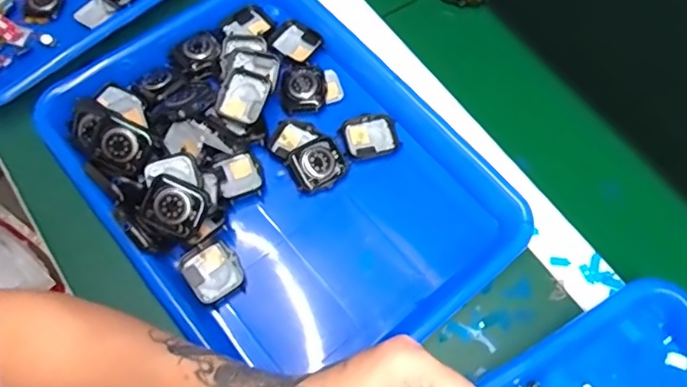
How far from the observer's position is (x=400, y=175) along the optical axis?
0.439 metres

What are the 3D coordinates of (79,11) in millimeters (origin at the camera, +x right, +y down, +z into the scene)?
(-235, -162, 488)

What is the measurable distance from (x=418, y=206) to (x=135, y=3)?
0.297m

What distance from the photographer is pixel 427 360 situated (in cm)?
27.0

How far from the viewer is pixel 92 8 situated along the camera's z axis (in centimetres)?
49.3

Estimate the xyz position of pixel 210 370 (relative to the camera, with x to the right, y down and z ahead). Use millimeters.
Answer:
(-74, 98, 302)

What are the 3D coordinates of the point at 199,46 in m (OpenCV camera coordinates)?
(-0.122, -0.125, 0.465)

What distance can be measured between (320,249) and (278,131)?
10.3 cm

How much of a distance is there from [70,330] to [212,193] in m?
0.129

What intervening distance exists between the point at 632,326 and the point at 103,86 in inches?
17.59

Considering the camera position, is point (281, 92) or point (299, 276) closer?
point (299, 276)

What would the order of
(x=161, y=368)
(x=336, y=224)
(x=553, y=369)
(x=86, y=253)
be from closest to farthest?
(x=161, y=368) < (x=553, y=369) < (x=336, y=224) < (x=86, y=253)

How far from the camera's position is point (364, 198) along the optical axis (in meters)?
0.436

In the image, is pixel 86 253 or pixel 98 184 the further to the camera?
pixel 86 253

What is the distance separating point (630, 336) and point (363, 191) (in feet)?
0.725

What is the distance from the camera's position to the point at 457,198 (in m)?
0.428

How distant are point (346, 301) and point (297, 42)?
0.237 metres

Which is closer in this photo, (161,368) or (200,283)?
(161,368)

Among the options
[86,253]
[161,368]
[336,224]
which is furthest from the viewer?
[86,253]

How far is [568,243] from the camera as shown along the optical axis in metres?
0.430

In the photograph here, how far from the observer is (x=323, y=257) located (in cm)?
41.8

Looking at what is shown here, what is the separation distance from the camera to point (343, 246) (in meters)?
0.422

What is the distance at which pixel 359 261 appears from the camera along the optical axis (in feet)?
1.370
